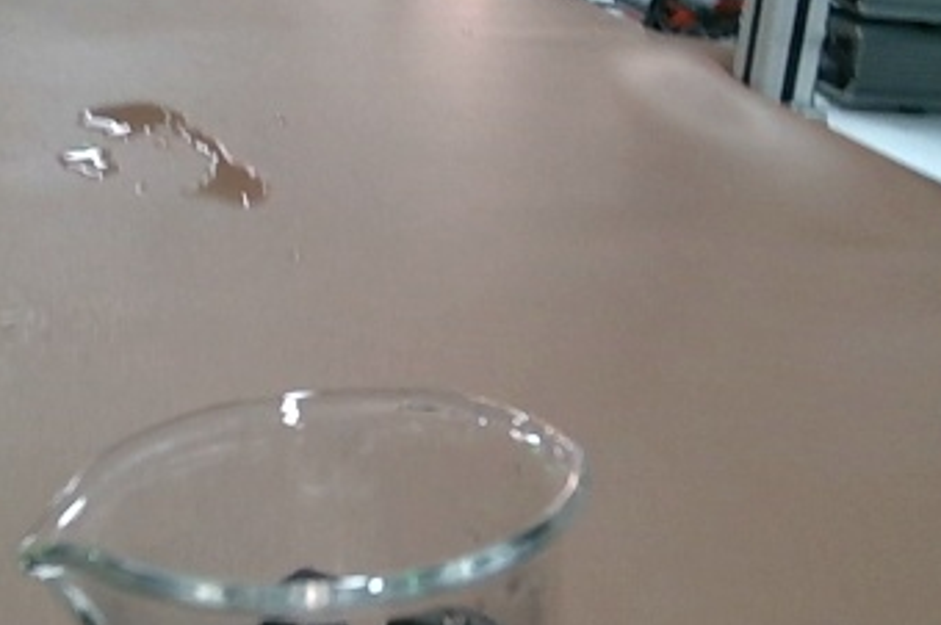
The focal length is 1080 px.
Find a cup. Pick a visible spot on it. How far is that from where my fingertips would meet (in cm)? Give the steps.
Where the fingertips would meet: pixel (375, 582), depth ≈ 16.4 cm
Cup: pixel (214, 546), depth ≈ 14.0 cm
Ahead = object depth - fingertip depth = 14.0 - 16.4 = -2.4 cm
Right of the fingertips ≈ -2.0 cm
Down from the fingertips ≈ -1.3 cm
Straight-line distance = √(ahead² + right² + down²) = √((-2.4)² + (-2.0)² + (-1.3)²) = 3.4 cm
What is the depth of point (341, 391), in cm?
32.9
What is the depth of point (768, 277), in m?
0.438
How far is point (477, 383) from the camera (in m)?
0.342
